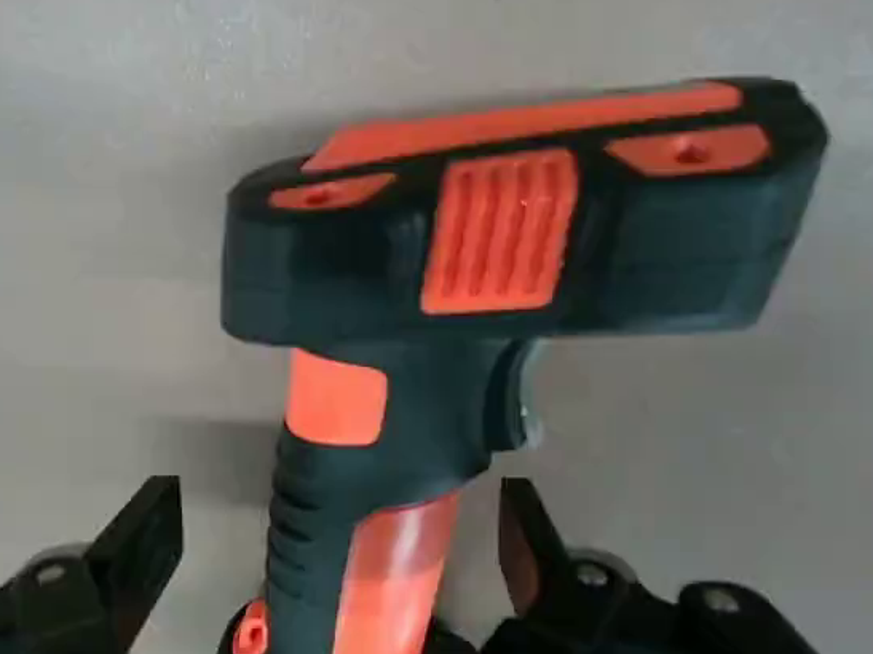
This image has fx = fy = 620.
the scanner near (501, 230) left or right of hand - Right.
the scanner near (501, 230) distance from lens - 0.096 metres.
